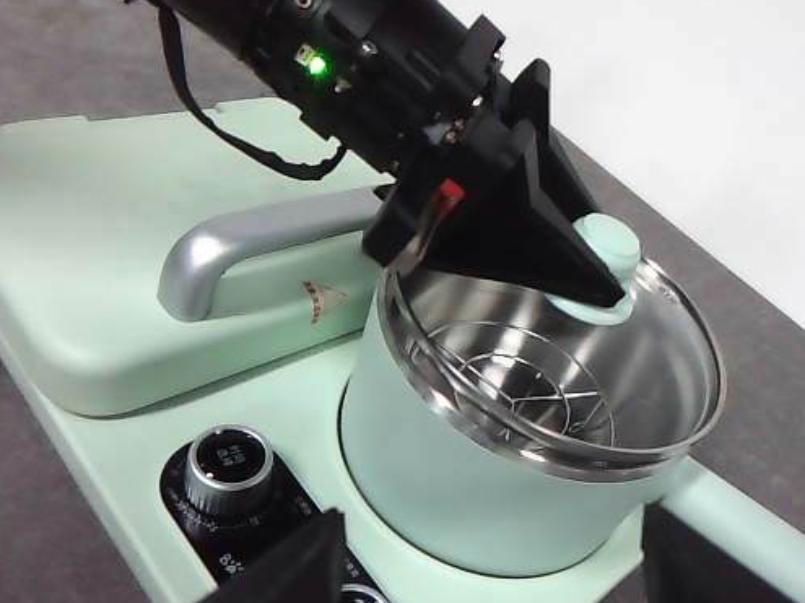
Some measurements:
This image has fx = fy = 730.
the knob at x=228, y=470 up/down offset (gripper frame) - down 7.7 cm
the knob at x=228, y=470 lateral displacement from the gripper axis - left 10.6 cm
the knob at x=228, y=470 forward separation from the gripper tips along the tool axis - 15.2 cm
